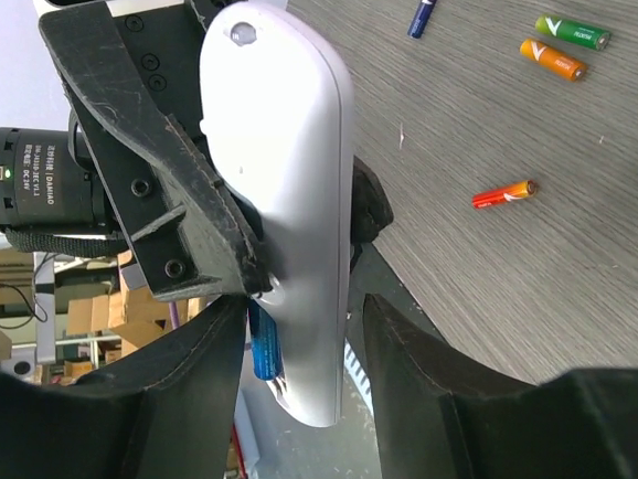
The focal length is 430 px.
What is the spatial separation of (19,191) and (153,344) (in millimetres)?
159

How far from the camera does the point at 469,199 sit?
31.6cm

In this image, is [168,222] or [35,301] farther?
[35,301]

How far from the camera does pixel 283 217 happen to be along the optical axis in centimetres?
8.9

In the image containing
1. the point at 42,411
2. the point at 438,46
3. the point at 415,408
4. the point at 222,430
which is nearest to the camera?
the point at 42,411

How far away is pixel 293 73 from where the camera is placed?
0.261 feet

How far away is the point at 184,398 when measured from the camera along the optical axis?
77mm

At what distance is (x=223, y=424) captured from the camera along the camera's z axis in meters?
0.110

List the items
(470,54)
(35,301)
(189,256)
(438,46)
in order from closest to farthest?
(189,256) → (470,54) → (438,46) → (35,301)

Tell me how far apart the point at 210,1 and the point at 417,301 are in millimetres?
279

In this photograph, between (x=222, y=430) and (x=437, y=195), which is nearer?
(x=222, y=430)

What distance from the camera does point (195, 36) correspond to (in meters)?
0.161

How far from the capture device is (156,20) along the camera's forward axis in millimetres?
157

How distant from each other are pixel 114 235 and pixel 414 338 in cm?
18.9

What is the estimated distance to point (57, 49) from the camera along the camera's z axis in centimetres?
13.0

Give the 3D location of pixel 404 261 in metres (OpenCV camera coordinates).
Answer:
(0.074, 0.019, 0.377)

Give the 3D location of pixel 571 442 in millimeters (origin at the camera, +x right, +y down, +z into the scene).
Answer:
(22, 18, 37)

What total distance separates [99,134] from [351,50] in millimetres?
354

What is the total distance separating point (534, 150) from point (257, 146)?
239 millimetres

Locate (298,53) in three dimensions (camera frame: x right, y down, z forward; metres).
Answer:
(-0.004, -0.034, 0.079)

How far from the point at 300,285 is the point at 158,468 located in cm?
4.7

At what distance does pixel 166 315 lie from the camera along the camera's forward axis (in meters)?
0.997

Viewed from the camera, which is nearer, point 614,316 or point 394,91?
point 614,316
